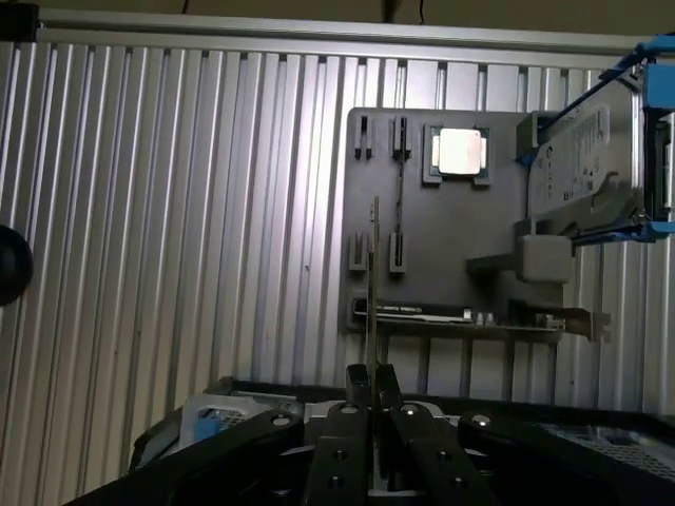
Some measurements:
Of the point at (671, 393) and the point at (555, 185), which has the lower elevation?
The point at (671, 393)
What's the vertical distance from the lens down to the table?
About 15.6 inches
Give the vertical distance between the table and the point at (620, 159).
About 5.7 inches
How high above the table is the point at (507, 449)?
About 11.8 inches
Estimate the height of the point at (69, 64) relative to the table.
About 0.0 inches
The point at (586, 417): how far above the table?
About 0.7 inches
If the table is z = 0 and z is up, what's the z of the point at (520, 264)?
About 5.6 inches
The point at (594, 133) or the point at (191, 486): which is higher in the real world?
The point at (191, 486)
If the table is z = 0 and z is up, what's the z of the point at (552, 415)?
About 0.6 inches
